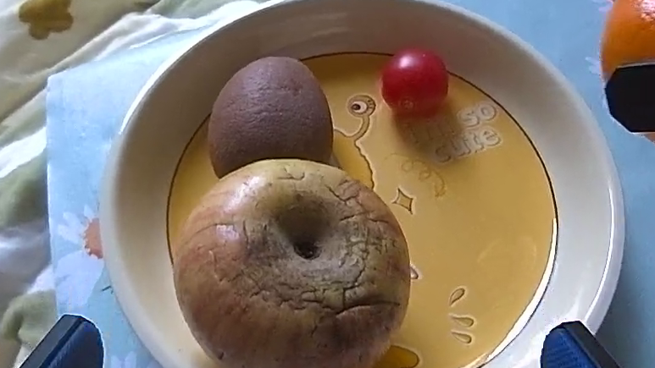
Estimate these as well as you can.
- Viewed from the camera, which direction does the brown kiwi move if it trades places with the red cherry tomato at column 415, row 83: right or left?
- Right.
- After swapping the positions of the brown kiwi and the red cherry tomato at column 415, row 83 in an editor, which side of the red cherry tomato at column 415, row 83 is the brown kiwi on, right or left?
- Right.
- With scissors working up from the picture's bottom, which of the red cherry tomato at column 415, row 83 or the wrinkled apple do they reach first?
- The wrinkled apple.
